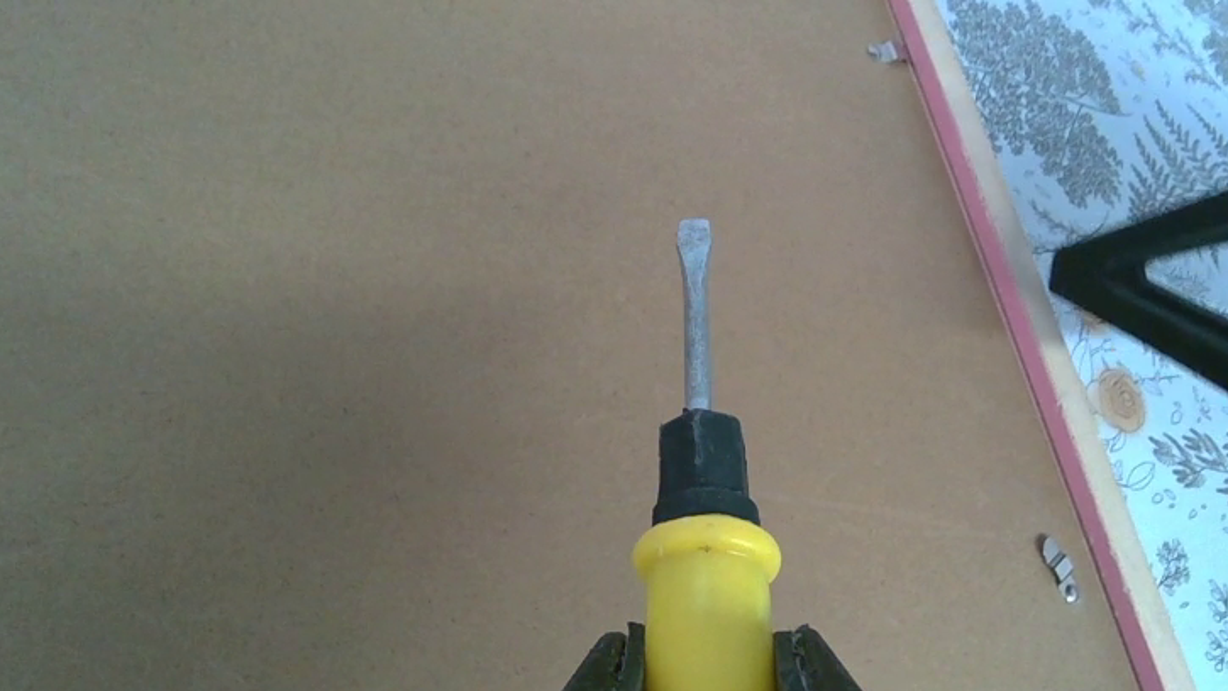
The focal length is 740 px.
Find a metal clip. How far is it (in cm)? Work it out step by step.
Position in the image: (1052, 554)
Edges: (1043, 535), (1077, 598)
Size in pixels = √((1077 - 1043)² + (598 - 535)²) = 72 px
Actual size ≈ 2.4 cm
Depth = focal length · actual size / size in pixels = 740 · 2.4 / 72 = 24.7 cm
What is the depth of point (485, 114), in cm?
19.6
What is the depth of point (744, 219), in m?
0.219
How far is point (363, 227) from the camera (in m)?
0.176
